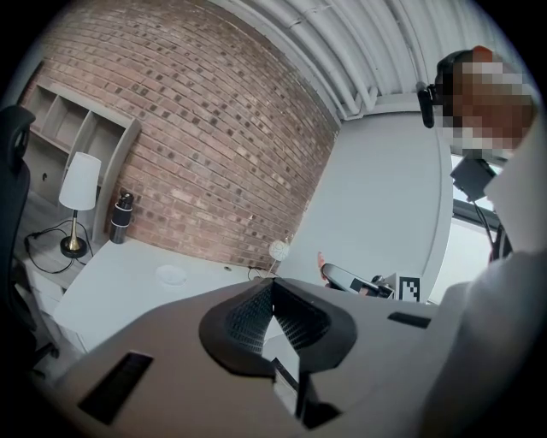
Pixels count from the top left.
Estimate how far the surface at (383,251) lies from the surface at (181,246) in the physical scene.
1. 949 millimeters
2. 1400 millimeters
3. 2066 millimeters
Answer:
2
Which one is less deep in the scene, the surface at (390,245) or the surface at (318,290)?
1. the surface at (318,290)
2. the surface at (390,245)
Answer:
1
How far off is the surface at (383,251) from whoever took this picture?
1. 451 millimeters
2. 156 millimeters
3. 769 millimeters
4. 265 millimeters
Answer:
3
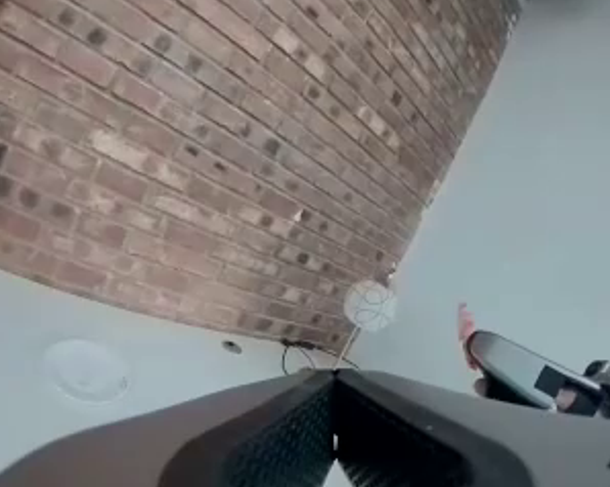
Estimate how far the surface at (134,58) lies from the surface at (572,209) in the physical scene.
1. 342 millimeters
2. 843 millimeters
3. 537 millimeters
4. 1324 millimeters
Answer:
4
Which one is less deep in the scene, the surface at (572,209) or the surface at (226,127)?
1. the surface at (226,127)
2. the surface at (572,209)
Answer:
1
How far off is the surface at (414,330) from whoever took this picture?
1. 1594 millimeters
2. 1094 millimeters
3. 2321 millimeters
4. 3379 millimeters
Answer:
2
